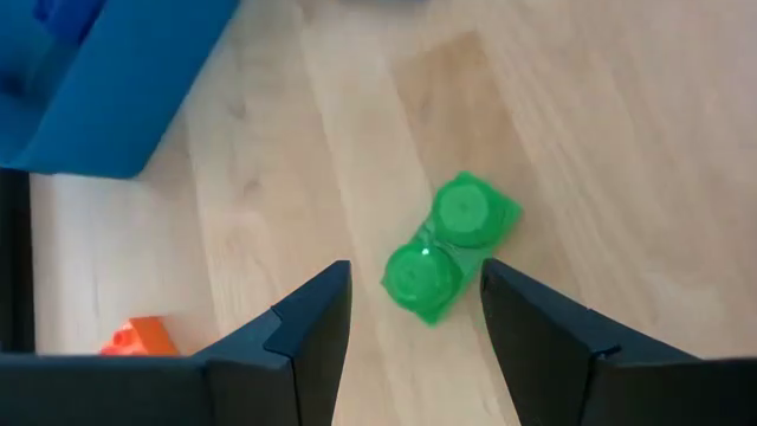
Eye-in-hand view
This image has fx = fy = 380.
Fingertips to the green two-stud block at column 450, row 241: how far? about 5.9 centimeters
